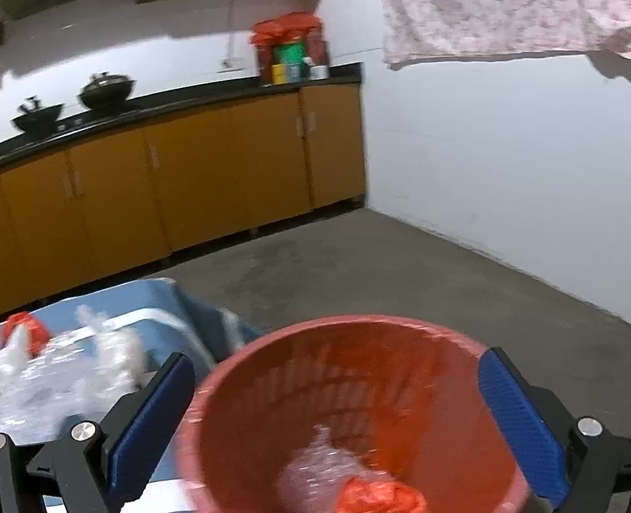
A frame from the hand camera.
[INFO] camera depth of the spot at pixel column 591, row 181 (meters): 0.91
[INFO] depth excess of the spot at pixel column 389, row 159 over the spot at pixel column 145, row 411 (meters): 1.77
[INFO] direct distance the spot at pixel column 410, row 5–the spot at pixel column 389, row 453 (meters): 1.70
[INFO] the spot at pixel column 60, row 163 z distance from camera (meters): 1.27
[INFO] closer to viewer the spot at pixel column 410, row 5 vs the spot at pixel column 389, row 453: spot at pixel column 389, row 453
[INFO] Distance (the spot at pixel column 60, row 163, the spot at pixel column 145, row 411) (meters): 1.68
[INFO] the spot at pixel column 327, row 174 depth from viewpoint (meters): 1.96
